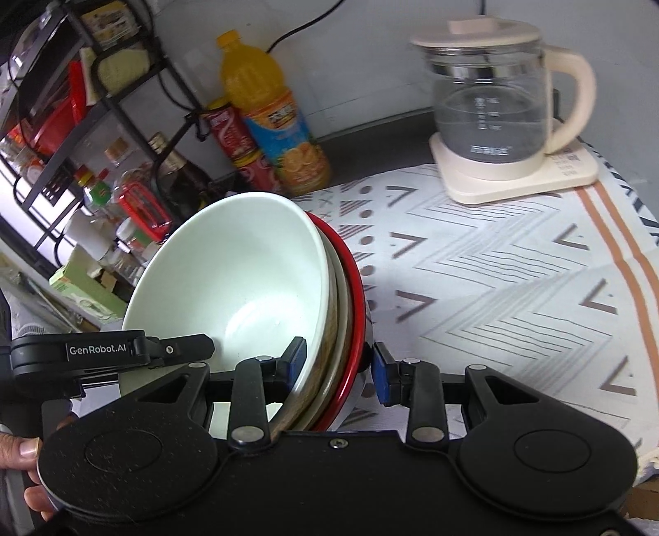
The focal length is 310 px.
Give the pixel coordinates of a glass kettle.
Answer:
[494, 120]

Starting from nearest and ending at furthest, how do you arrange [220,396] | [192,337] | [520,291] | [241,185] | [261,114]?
1. [220,396]
2. [192,337]
3. [520,291]
4. [261,114]
5. [241,185]

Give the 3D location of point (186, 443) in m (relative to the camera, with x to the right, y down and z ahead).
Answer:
(-0.030, 0.034, 0.049)

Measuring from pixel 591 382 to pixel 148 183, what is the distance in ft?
1.776

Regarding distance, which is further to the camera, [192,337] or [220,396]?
[192,337]

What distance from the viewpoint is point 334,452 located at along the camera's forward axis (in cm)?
5.3

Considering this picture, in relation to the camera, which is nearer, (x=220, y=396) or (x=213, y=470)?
(x=213, y=470)

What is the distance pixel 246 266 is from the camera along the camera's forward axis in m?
0.193

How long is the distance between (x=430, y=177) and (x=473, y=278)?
17.0cm

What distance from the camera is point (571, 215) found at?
0.277 m

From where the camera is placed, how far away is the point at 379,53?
0.361 meters

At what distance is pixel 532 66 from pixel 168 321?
38.5 centimetres

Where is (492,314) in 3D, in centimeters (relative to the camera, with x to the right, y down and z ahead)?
(14.4, 3.9, 25.9)

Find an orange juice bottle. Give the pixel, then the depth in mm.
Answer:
(272, 120), 363 mm

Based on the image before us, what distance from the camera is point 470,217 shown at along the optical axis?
331 mm

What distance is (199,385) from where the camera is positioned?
0.076m

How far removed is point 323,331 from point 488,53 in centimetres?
27.8

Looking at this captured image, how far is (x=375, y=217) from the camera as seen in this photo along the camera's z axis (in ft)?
1.269

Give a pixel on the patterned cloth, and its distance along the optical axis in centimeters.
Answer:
(494, 268), 28.4 centimeters

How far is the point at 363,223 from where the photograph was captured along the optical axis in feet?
1.276
